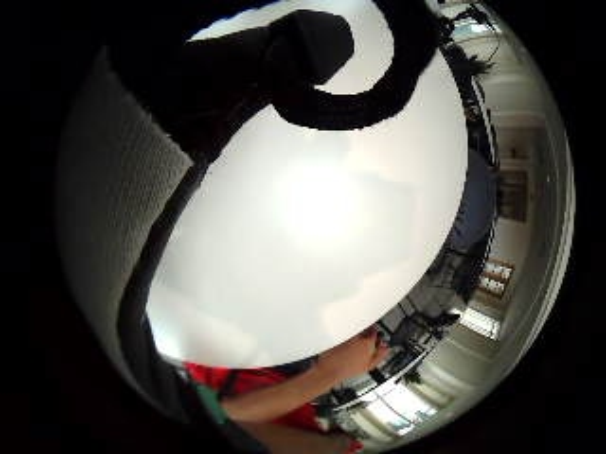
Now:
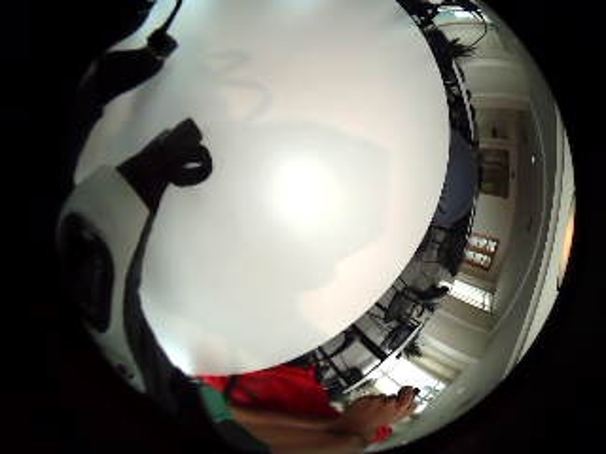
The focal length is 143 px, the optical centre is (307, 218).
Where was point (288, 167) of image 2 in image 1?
[307, 166]
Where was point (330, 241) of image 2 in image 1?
[341, 241]
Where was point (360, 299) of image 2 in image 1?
[366, 309]
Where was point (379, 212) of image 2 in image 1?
[392, 220]
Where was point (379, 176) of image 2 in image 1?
[393, 185]
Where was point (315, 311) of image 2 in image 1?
[318, 313]
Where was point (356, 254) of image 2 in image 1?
[366, 259]
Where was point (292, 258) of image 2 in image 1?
[302, 252]
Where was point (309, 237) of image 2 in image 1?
[321, 234]
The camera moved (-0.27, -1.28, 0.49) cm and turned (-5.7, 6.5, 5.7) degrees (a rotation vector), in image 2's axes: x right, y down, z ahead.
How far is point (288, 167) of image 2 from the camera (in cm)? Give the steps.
In image 1: (307, 166)
Lens distortion: small
Corrected for the turn = (307, 166) rotated by (5.7, -6.5, -5.7) degrees = (284, 150)
Disparity in y = 150 - 167 = -17 px
Pixels from centre = 150 - 218 = -68 px
Depth = (focal length * move down - pixels from centre * move ahead) / disparity = (143 * (-1.28) - (-68) * 0.49) / (-17) = (-183.04 - (-33.32)) / (-17) = -149.72 / (-17) = 8.8 cm
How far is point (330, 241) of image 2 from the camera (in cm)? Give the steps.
In image 1: (341, 241)
Lens distortion: small
Corrected for the turn = (341, 241) rotated by (5.7, -6.5, -5.7) degrees = (325, 224)
Disparity in y = 224 - 241 = -17 px
Pixels from centre = 224 - 218 = 6 px
Depth = (focal length * move down - pixels from centre * move ahead) / disparity = (143 * (-1.28) - 6 * 0.49) / (-17) = (-183.04 - 2.94) / (-17) = -185.98 / (-17) = 10.9 cm
